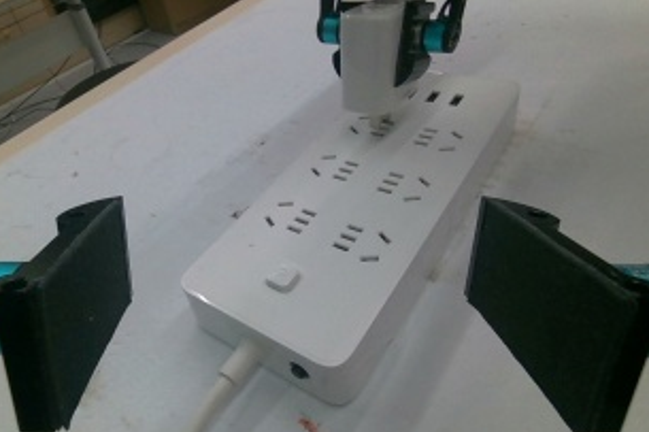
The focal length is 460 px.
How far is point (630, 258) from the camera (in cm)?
20.4
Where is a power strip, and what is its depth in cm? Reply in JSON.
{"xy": [305, 281], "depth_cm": 19.5}
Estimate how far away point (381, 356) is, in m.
0.192
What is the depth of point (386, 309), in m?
0.183
